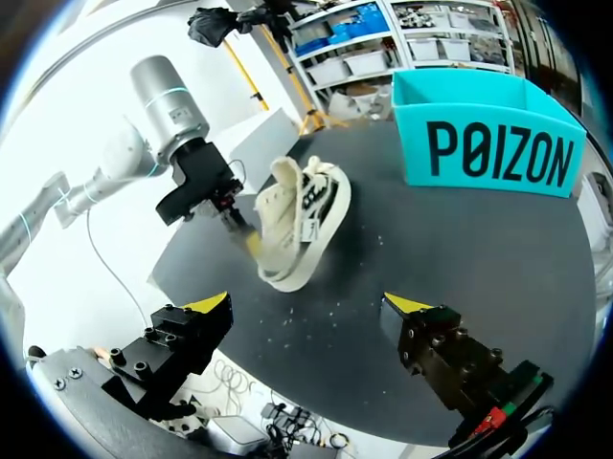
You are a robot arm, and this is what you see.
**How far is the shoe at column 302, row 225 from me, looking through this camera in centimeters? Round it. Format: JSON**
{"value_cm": 29}

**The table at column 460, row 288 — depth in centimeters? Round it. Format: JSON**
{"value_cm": 19}

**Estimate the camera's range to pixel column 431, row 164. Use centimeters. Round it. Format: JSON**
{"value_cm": 28}

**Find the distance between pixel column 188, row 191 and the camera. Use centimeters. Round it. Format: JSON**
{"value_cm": 21}

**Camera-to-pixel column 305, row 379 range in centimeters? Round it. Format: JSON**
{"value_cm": 21}

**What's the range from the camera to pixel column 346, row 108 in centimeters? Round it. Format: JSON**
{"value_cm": 221}

